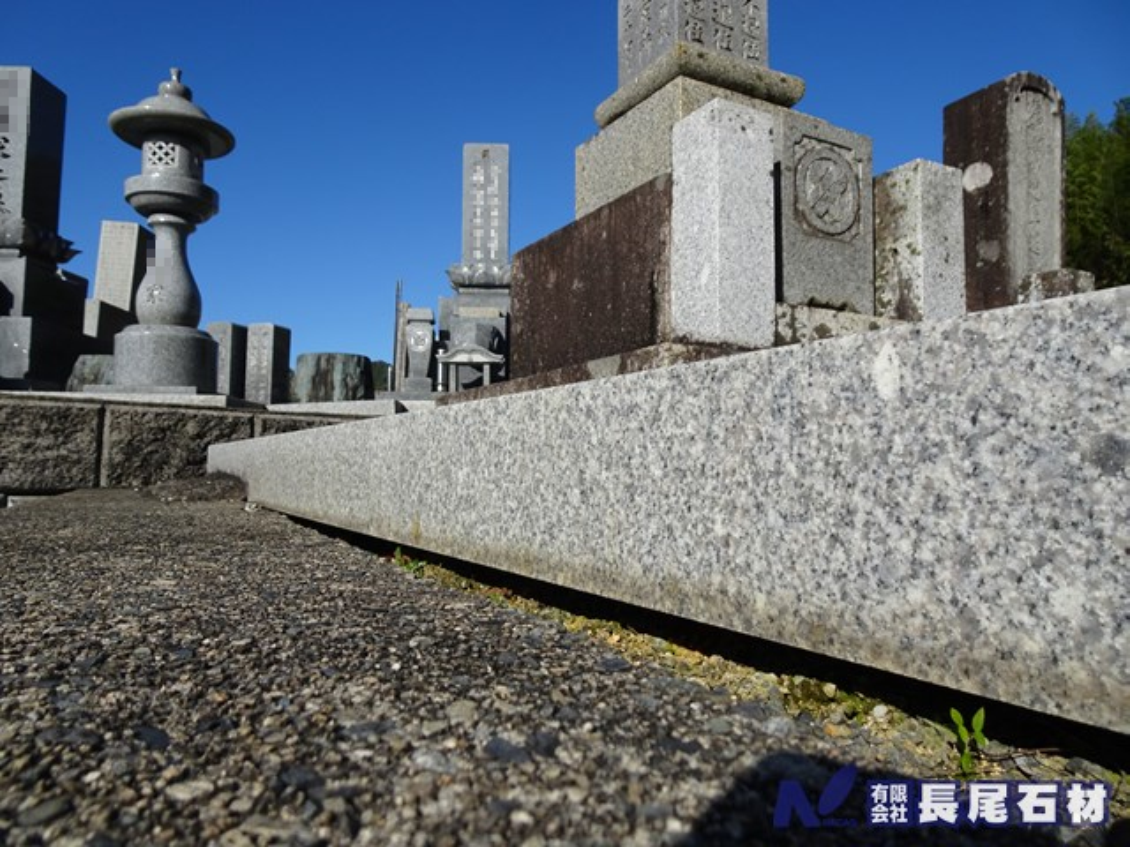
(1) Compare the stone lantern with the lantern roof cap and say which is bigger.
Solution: stone lantern
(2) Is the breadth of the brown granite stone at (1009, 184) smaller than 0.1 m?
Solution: no
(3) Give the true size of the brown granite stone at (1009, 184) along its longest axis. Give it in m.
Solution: 0.62
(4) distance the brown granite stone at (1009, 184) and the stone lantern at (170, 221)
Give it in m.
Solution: 3.32
